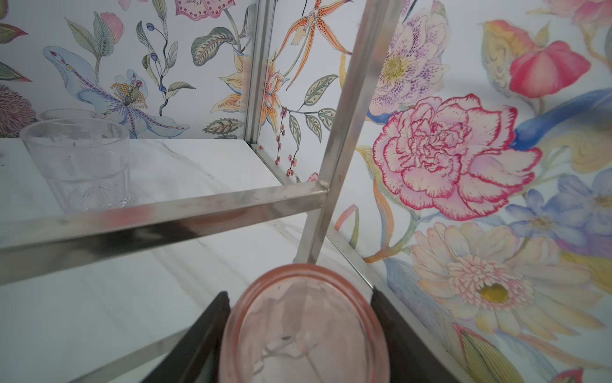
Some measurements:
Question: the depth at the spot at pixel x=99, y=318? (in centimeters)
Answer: about 17.7 cm

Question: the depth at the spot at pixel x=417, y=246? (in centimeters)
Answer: about 26.9 cm

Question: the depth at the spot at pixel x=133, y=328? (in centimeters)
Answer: about 17.7 cm

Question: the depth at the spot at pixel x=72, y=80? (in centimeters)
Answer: about 39.3 cm

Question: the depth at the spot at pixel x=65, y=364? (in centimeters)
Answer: about 15.1 cm

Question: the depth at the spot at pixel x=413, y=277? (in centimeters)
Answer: about 27.4 cm

